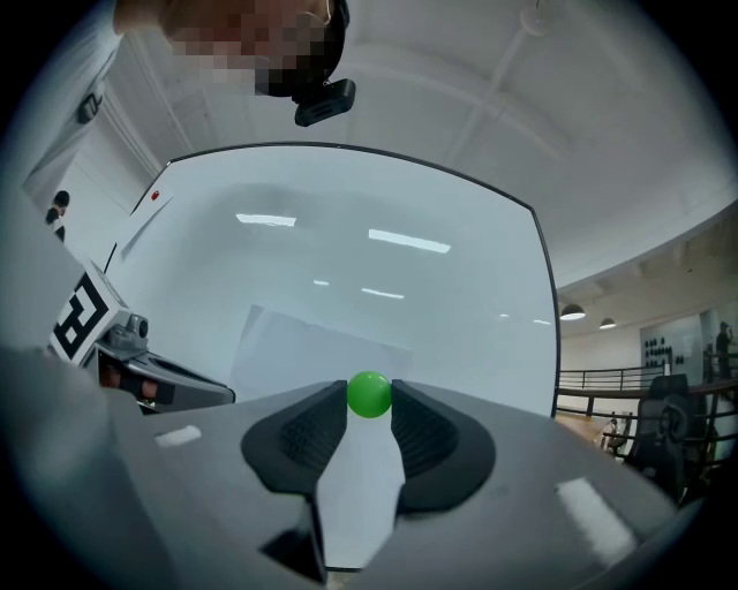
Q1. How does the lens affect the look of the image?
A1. Strong fisheye distortion with dark corners.

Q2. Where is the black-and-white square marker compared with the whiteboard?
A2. It is to the left of the whiteboard, near its lower left side.

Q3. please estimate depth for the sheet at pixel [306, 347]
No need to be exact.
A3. about 205 mm

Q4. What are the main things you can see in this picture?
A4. A green ball, a gripper, a whiteboard, a black-and-white marker, a person with a blurred face, a railing and some hanging lamps.

